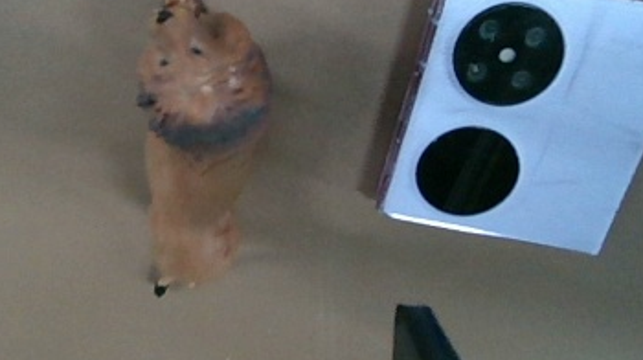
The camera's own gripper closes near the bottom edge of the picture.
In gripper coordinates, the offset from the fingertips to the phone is 10 cm to the right, 6 cm up and 5 cm forward.
